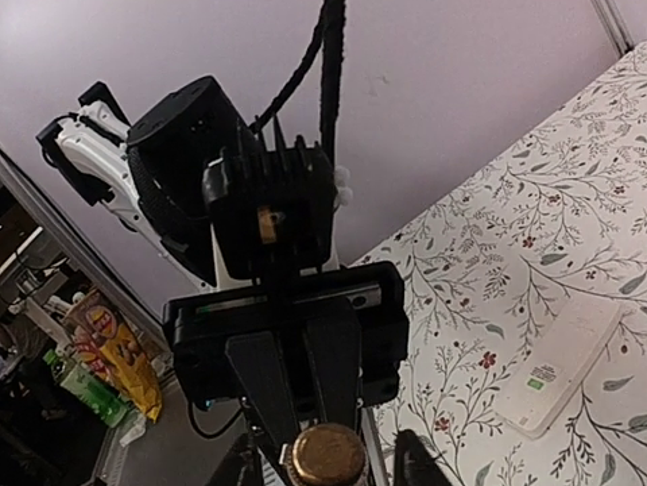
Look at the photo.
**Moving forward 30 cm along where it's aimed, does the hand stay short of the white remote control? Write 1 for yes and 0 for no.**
0

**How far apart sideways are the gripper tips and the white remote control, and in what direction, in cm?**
right: 18.9

